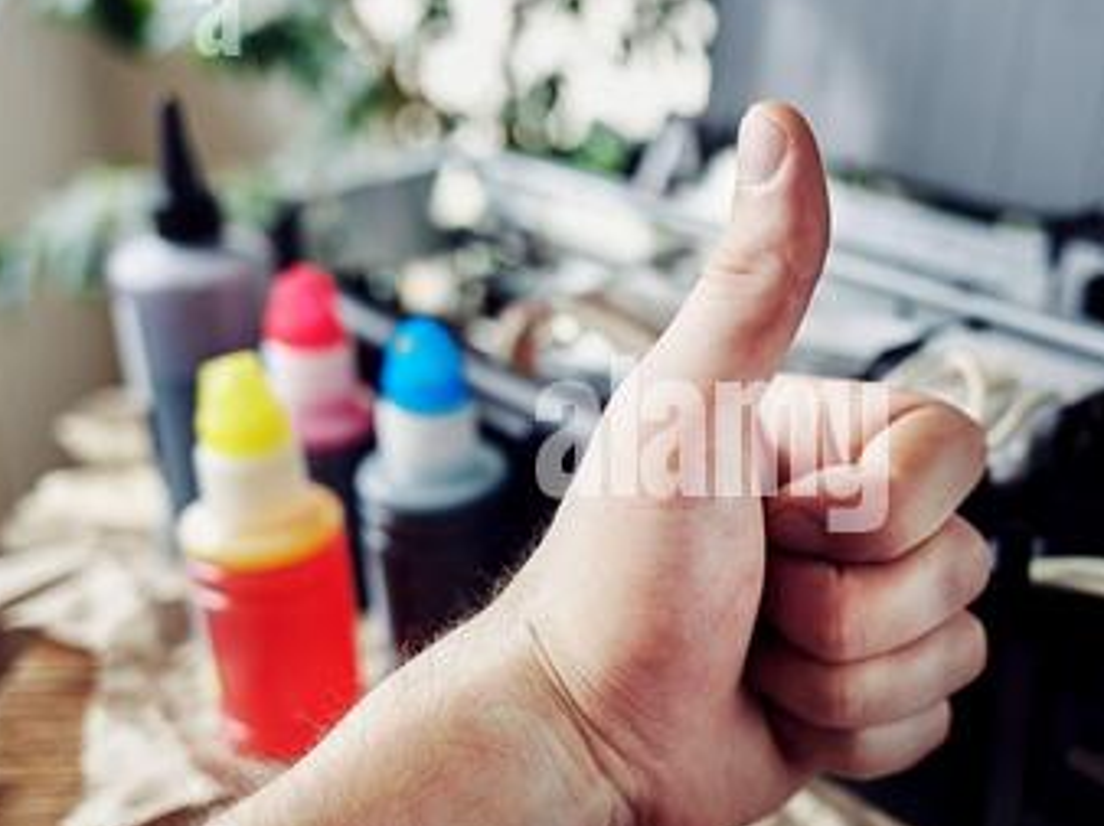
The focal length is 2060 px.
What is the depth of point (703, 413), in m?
0.524
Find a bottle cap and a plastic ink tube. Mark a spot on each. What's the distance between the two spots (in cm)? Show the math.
Bottle cap: at (184, 187), depth ≈ 75.5 cm
Plastic ink tube: at (184, 301), depth ≈ 75.6 cm
Offset across the image ≈ 4.2 cm
Depth offset = 75.6 - 75.5 = 0.1 cm
Total distance = sqrt(offset across the image^2 + depth offset^2) = sqrt(4.2^2 + 0.1^2) = 4.2 cm
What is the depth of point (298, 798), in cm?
53.1
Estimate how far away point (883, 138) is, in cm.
77.9
